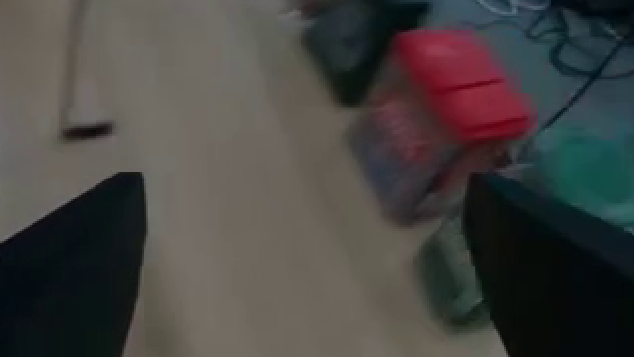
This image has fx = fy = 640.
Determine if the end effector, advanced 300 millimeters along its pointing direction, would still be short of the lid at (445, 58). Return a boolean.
False
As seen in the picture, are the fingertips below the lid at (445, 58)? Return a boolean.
True
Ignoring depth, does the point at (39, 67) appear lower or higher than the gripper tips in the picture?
Higher
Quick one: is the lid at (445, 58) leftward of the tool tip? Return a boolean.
False
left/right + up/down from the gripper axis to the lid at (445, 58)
84 millimeters right and 38 millimeters down
